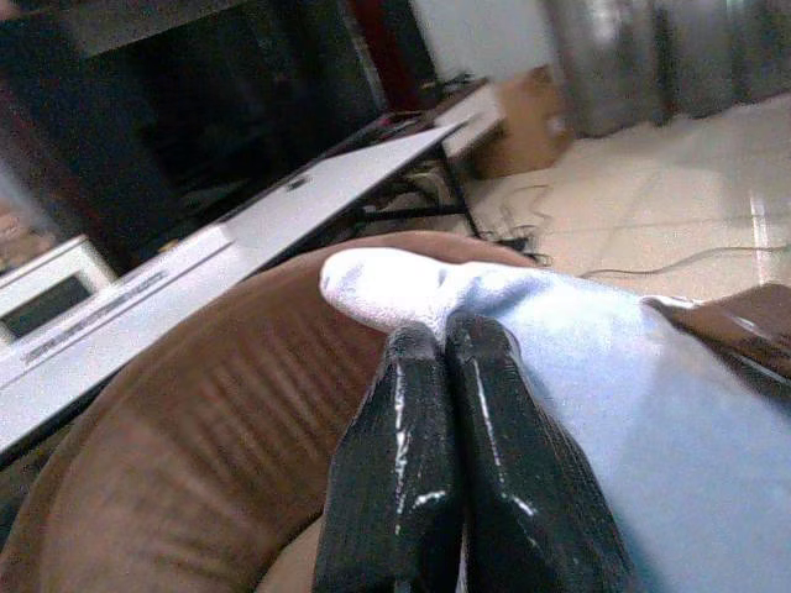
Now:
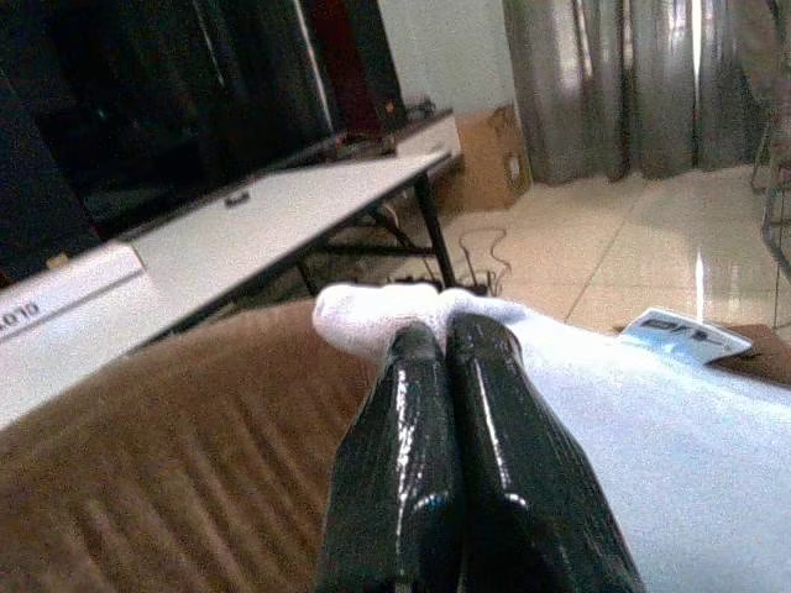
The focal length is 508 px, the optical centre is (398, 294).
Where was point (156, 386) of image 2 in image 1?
[243, 309]
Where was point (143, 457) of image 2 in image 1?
[239, 353]
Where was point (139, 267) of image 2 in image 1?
[226, 242]
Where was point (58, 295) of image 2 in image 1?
[173, 268]
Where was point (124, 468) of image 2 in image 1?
[228, 360]
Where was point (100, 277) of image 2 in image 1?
[200, 251]
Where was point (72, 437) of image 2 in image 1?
[196, 342]
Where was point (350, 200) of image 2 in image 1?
[379, 173]
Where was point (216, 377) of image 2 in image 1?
[281, 301]
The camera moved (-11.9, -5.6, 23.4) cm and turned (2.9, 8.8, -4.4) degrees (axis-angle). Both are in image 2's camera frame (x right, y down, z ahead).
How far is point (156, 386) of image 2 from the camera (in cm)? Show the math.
In image 1: (243, 309)
Lens distortion: small
Corrected for the turn = (243, 309) rotated by (-2.9, -8.8, 4.4) degrees = (151, 321)
Parallax in y = 321 - 386 = -65 px
Pixels from centre = 321 - 294 = 27 px
Depth = (focal length · move down - pixels from centre · move ahead) / parallax = (508 · (-5.6) - 27 · 23.4) / (-65) = (-2844.8 - 631.8) / (-65) = -3476.6 / (-65) = 53.5 cm
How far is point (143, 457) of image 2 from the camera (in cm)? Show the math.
In image 1: (239, 353)
Lens distortion: small
Corrected for the turn = (239, 353) rotated by (-2.9, -8.8, 4.4) degrees = (141, 367)
Parallax in y = 367 - 457 = -90 px
Pixels from centre = 367 - 294 = 73 px
Depth = (focal length · move down - pixels from centre · move ahead) / parallax = (508 · (-5.6) - 73 · 23.4) / (-90) = (-2844.8 - 1708.2) / (-90) = -4553 / (-90) = 50.6 cm
